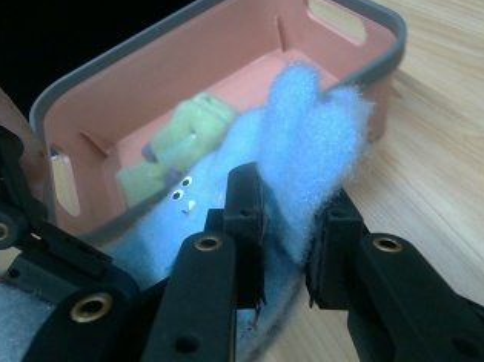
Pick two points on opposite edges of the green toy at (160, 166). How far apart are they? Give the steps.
True span ~ 13.0 cm
Opposite edges: (127, 203), (220, 101)
Span in the image = sqrt((220 - 127)**2 + (203 - 101)**2) = 138 px
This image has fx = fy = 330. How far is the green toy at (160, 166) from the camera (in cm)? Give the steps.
Distance = focal length * true span / span in the image = 330 * 13.0 / 138 = 31.1 cm
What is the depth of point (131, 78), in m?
0.329
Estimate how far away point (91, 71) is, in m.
0.310
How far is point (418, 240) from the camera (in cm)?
21.9
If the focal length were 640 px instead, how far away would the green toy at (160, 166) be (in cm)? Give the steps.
Distance = focal length * true span / span in the image = 640 * 13.0 / 138 = 60.3 cm
